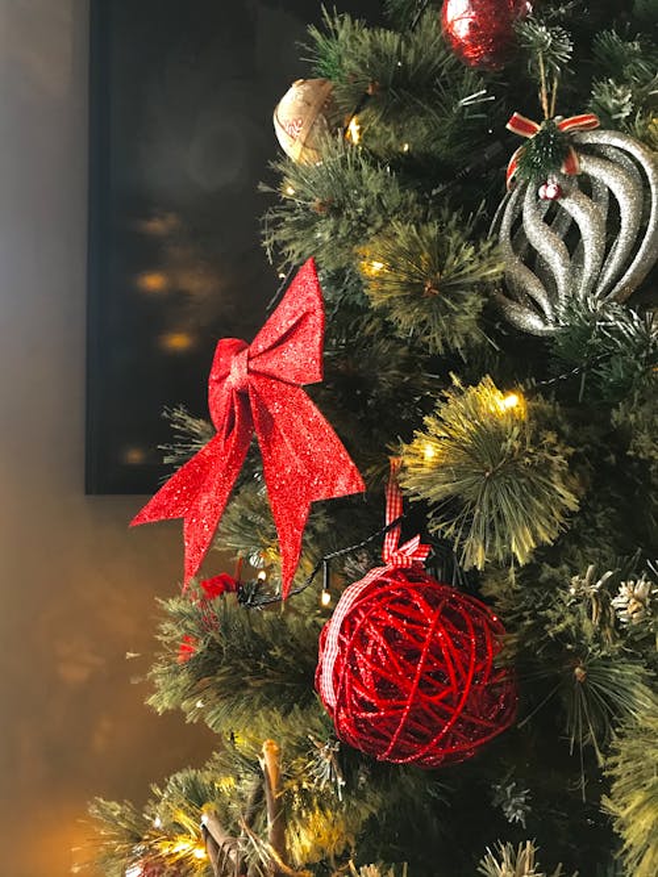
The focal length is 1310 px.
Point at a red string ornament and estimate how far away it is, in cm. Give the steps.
Pixel: (413, 663)
Endpoints: (395, 466), (448, 763)
Apparent span = √((448 − 395)² + (763 − 466)²) = 302 px
Physical span ≈ 14.5 cm
Distance from the camera = focal length × physical span / apparent span = 1310 × 14.5 / 302 = 62.9 cm
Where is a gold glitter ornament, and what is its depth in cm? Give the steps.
Pixel: (307, 118)
Endpoints: (296, 161), (316, 79)
Apparent span = √((316 − 296)² + (161 − 79)²) = 84 px
Physical span ≈ 5.1 cm
Distance from the camera = focal length × physical span / apparent span = 1310 × 5.1 / 84 = 79.5 cm
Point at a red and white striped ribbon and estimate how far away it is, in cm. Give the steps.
Pixel: (355, 589)
Endpoints: (321, 697), (400, 460)
Apparent span = √((400 − 321)² + (697 − 460)²) = 250 px
Physical span ≈ 12.8 cm
Distance from the camera = focal length × physical span / apparent span = 1310 × 12.8 / 250 = 67.1 cm
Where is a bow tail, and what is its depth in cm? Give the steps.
Pixel: (298, 462)
Endpoints: (287, 593), (290, 385)
Apparent span = √((290 − 287)² + (593 − 385)²) = 208 px
Physical span ≈ 10.7 cm
Distance from the camera = focal length × physical span / apparent span = 1310 × 10.7 / 208 = 67.4 cm
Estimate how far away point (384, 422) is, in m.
0.73
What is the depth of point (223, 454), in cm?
72.9
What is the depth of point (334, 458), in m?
0.65
